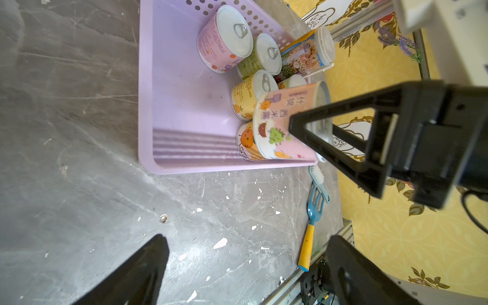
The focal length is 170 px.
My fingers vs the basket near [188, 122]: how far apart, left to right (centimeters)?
Measured sideways from the fingers, the position of the basket near [188, 122] is 9 cm to the left.
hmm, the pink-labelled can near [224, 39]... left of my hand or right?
The lateral correction needed for the pink-labelled can near [224, 39] is to the left.
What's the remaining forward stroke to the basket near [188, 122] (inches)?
Depth-wise, along the approach, the basket near [188, 122] lies in front of the fingers by 8 in.
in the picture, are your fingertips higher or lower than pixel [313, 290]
The fingertips are higher in the picture.
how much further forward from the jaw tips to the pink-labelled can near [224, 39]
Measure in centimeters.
The fingertips would come level with the pink-labelled can near [224, 39] after a forward move of 24 cm.
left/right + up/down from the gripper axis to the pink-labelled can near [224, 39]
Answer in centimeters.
To center the pink-labelled can near [224, 39] on the tool axis, the gripper moves 3 cm to the left and 11 cm up.
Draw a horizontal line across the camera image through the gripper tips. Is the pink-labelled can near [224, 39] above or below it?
The pink-labelled can near [224, 39] appears above the gripper tips in the camera image.
